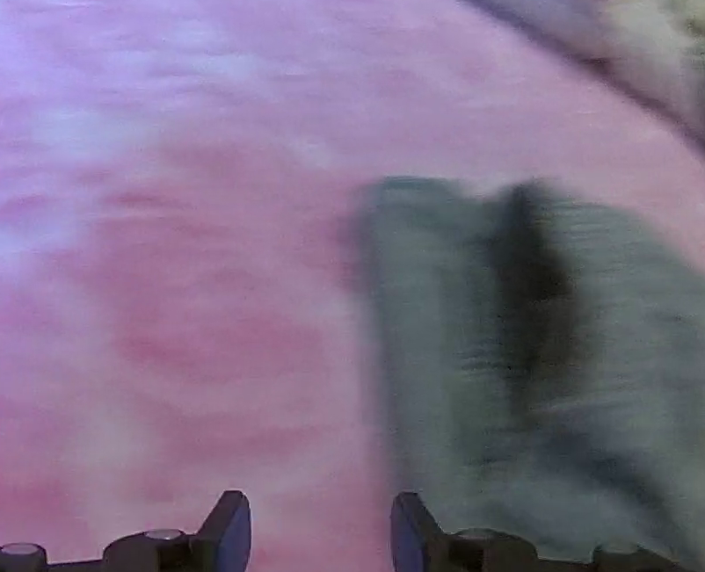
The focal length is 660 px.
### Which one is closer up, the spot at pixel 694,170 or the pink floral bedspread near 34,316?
The pink floral bedspread near 34,316

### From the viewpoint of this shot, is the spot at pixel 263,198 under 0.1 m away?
No

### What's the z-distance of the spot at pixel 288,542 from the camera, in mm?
201 mm

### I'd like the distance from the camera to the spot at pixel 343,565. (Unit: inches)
8.1 in

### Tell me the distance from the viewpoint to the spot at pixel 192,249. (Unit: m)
0.261 m

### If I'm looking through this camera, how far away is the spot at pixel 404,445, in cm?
24.5 cm

